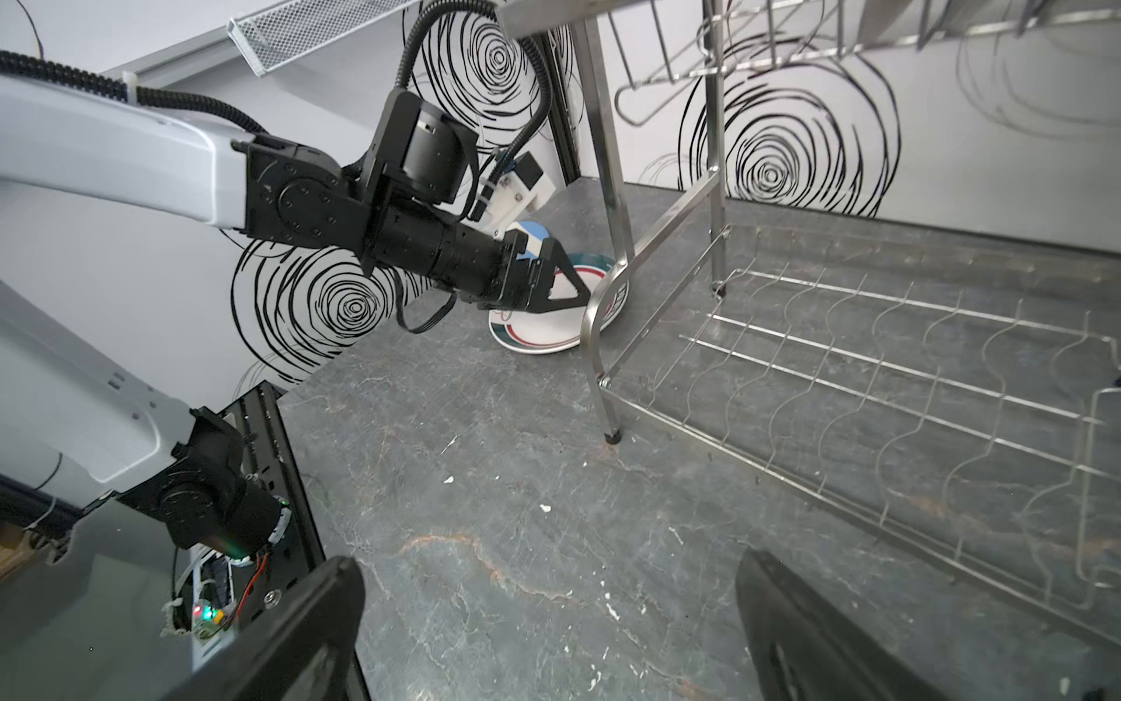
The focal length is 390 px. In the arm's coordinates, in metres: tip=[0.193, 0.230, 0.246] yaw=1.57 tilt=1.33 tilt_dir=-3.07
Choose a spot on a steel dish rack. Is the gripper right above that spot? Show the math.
Steel dish rack: pixel (901, 375)
Spot straight below the gripper: below the picture
Offset right in the picture ≈ 0.261 m
Offset up in the picture ≈ 0.205 m
Picture right, in the arm's axes = (cos(yaw), sin(yaw)) = (cos(1.57), sin(1.57)) = (0.001, 1.000)
Picture up, in the arm's axes = (-sin(yaw), cos(yaw)) = (-1.000, 0.001)
Move = offset right · picture right + offset up · picture up = 0.261 · (0.001, 1.000) + 0.205 · (-1.000, 0.001) = (-0.205, 0.261) m
Goal = tip + move = (0.193, 0.230) + (-0.205, 0.261) = (-0.012, 0.491) m
Distance to move = √((-0.205)² + 0.261²) = 0.332 m
Lined up (within 0.02 m)? 0.332 ≥ 0.02, so no
